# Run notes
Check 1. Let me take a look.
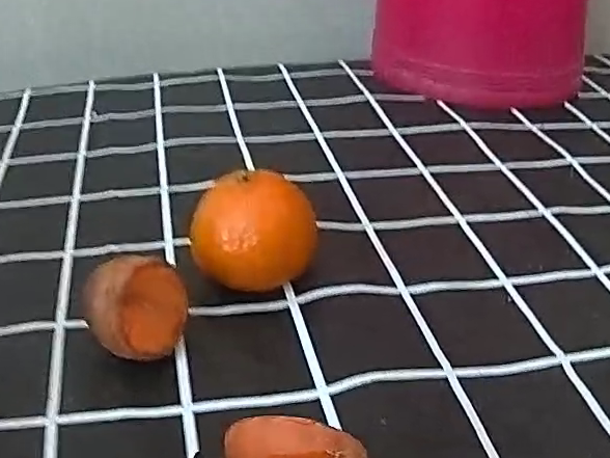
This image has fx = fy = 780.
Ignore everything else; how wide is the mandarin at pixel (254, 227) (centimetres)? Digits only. 4.2
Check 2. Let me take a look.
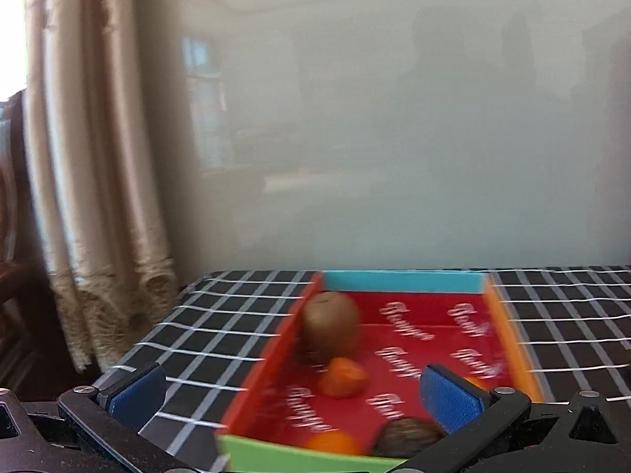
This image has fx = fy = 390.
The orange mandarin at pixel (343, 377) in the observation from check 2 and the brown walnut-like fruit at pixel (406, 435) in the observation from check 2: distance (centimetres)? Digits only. 8.7
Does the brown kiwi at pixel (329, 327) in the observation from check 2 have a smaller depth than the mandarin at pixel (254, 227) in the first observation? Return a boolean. false
